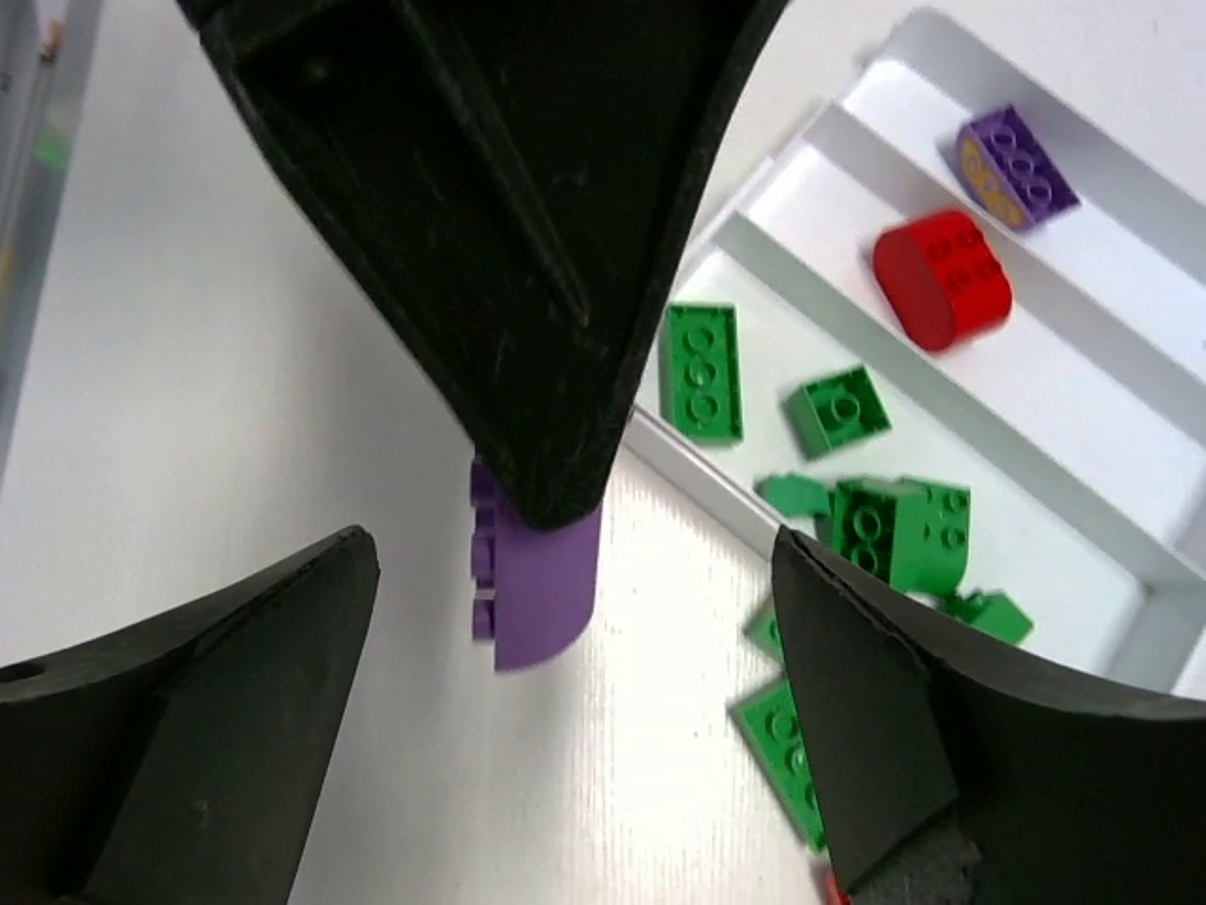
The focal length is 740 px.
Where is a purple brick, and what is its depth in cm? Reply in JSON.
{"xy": [1007, 170], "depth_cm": 36.1}
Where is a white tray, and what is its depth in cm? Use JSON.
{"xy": [1069, 415], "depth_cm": 35.6}
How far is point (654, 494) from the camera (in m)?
0.33
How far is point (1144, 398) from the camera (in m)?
0.36
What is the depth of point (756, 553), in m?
0.33
